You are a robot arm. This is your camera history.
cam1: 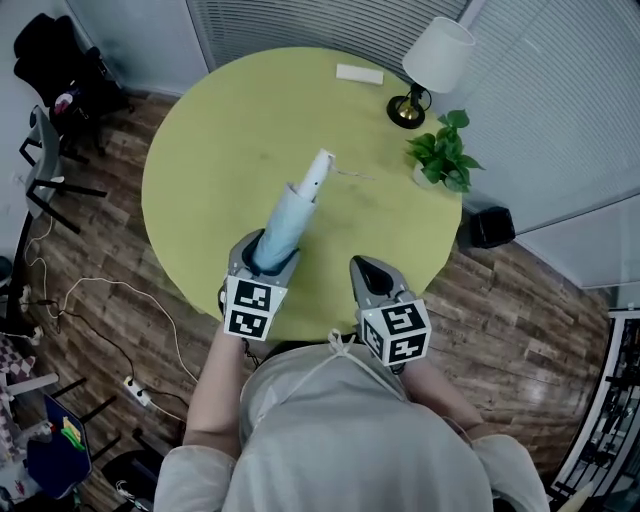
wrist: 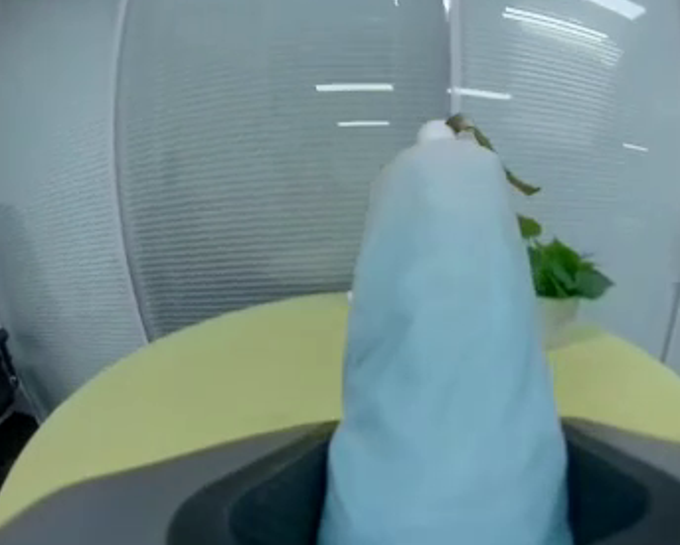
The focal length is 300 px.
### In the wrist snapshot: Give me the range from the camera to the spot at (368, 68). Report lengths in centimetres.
About 76.0 cm.

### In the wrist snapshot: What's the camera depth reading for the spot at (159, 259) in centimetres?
About 97.9 cm.

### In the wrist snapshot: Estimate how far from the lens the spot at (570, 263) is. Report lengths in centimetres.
About 38.9 cm.

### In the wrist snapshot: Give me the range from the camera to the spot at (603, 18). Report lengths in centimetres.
About 57.7 cm.

